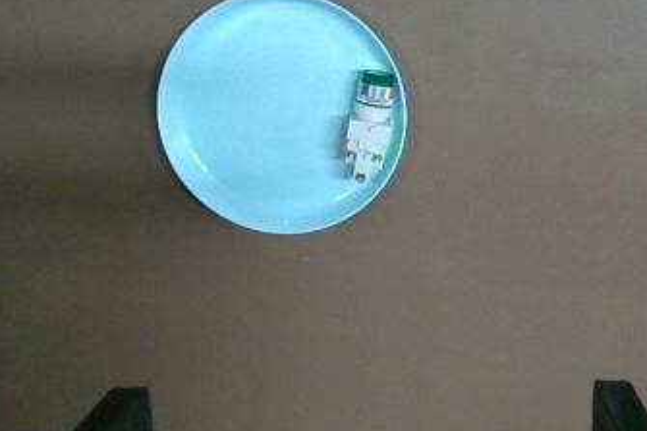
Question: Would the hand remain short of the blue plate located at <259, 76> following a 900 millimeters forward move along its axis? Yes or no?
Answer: No

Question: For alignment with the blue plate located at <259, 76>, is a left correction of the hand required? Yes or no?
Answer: Yes

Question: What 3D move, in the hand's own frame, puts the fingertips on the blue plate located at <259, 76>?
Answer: 114 millimeters left; 58 millimeters up; 405 millimeters forward

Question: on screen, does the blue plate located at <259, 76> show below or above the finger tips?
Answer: Above

